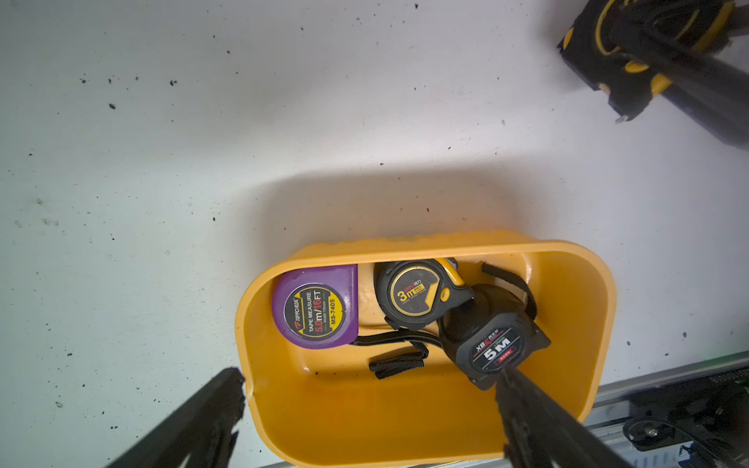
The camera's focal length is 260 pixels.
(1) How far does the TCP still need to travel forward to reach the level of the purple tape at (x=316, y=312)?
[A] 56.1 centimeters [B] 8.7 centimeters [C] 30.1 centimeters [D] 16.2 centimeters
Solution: B
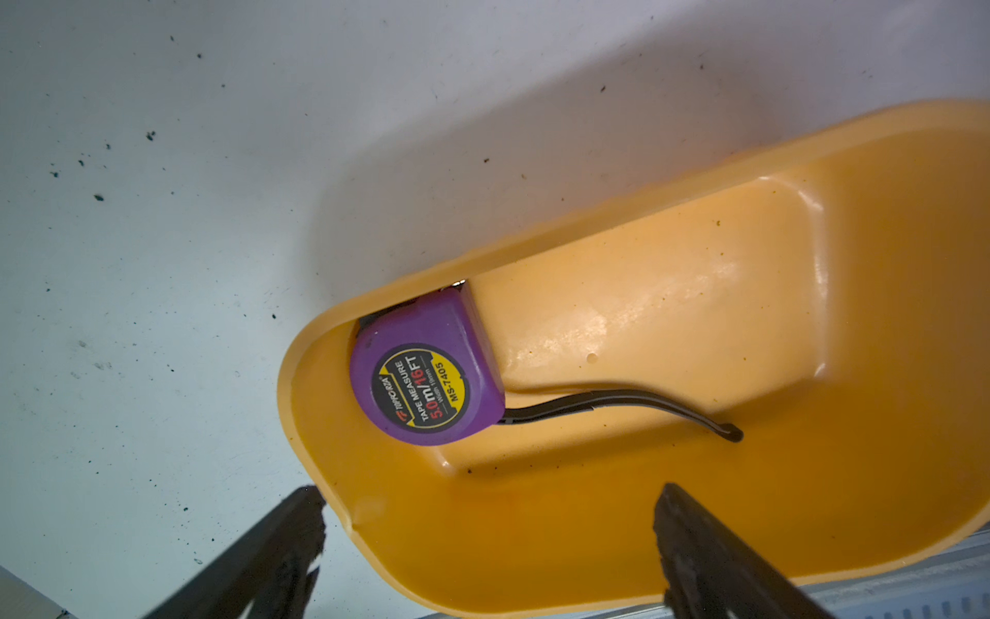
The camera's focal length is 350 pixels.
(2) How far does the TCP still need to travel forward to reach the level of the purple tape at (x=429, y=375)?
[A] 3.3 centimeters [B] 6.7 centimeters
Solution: B
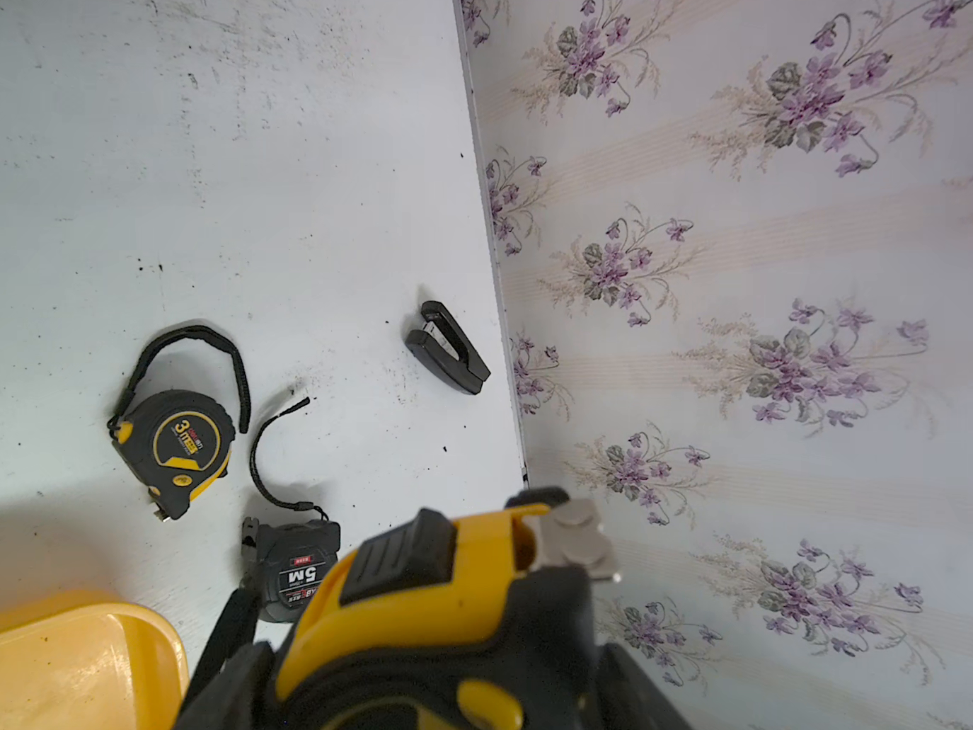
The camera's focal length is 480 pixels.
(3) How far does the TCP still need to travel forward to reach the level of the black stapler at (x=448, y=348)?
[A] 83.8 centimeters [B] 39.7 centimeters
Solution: B
